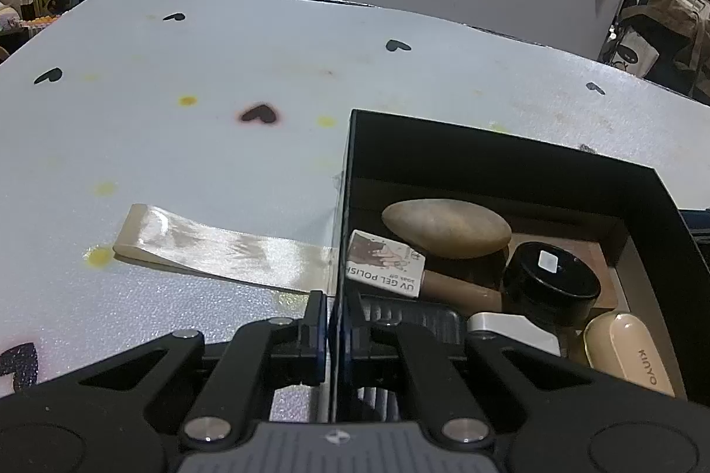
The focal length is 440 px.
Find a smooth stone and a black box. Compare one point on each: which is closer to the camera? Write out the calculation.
Smooth stone: at (449, 228), depth ≈ 20.6 cm
Black box: at (615, 202), depth ≈ 24.0 cm
Comparison: 20.6 < 24.0
Closer to the camera: smooth stone
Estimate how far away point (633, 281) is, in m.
0.226
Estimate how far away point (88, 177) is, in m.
0.251
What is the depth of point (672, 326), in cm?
18.3
